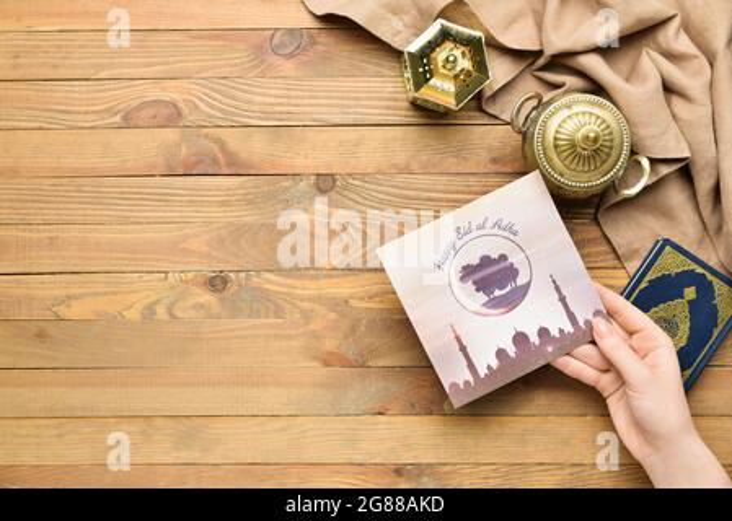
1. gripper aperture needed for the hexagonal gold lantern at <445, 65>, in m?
0.079
